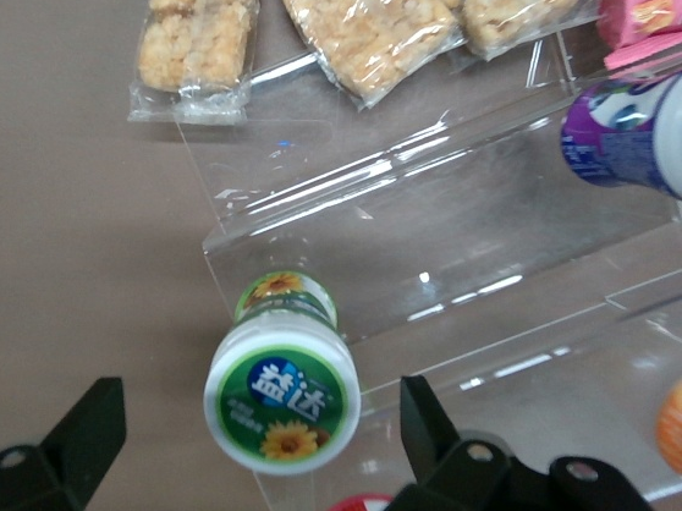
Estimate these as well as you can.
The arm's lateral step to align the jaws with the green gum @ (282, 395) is 0.5 cm right.
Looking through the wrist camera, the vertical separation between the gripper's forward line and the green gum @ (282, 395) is 0.7 cm down.
